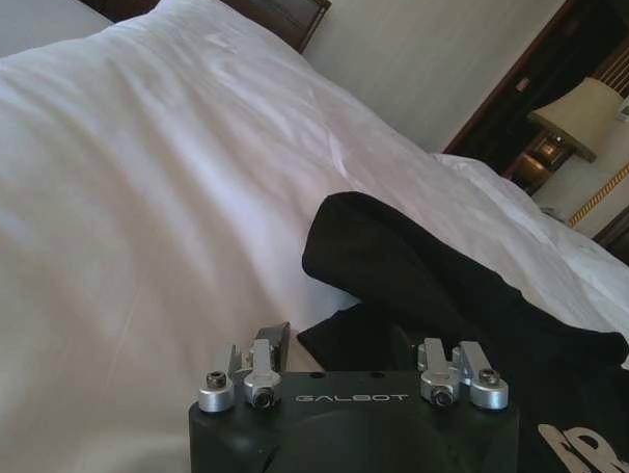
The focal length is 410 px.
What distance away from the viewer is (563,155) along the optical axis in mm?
2384

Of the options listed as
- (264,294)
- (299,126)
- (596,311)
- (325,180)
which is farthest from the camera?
(596,311)

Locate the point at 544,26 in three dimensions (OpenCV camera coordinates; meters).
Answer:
(1.790, -1.634, 3.169)

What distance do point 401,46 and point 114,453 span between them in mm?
3445

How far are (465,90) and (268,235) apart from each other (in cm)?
356.8

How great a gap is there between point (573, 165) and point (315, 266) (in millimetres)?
2676

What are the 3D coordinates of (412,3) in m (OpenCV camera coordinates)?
(0.715, -1.694, 2.978)

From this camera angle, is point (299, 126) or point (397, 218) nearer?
point (397, 218)

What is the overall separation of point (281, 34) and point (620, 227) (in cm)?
215.1

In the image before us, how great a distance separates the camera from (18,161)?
181mm

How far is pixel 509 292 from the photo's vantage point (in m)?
0.33

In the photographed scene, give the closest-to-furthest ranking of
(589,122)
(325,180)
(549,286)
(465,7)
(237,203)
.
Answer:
1. (237,203)
2. (325,180)
3. (549,286)
4. (589,122)
5. (465,7)

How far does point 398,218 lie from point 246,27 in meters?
0.90

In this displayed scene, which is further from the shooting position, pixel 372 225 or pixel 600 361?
pixel 600 361

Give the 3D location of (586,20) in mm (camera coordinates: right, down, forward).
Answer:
(2011, -1596, 3005)

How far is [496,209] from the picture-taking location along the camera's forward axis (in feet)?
3.64

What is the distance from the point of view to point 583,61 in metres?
3.10

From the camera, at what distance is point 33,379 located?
0.367 ft

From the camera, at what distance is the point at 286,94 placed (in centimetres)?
62.9

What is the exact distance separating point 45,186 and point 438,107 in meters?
3.59

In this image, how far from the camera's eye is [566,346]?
393 mm

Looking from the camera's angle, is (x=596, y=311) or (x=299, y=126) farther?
(x=596, y=311)

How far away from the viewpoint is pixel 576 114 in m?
2.10
